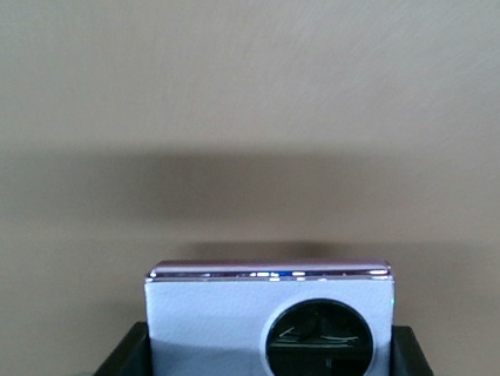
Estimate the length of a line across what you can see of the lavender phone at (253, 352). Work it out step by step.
Physical span ~ 7.2 cm
Edge pixels: (153, 352), (389, 352)
Apparent span = 389 - 153 = 236 px
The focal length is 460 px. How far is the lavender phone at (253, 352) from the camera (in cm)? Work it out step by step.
Depth = focal length * physical span / apparent span = 460 * 7.2 / 236 = 14.0 cm
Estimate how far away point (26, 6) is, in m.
0.175
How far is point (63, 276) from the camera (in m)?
0.191
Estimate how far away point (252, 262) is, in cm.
14.2
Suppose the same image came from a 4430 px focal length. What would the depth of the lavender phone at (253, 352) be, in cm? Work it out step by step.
Depth = focal length * physical span / apparent span = 4430 * 7.2 / 236 = 135.2 cm
